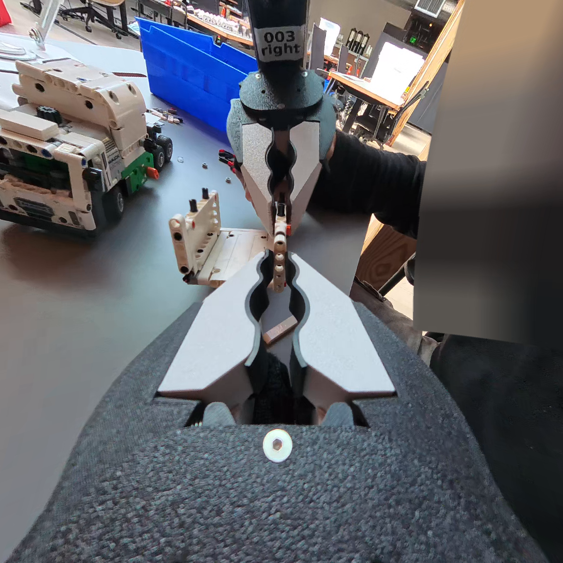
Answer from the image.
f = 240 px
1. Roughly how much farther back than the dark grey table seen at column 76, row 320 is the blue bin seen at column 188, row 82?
Approx. 10.6 in.
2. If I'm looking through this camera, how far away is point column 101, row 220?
Approx. 7.8 in.
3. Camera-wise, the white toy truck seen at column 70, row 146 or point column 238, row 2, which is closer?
The white toy truck seen at column 70, row 146.
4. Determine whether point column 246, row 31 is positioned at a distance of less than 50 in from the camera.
No.
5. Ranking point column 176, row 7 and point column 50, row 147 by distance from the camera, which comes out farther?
Point column 176, row 7.
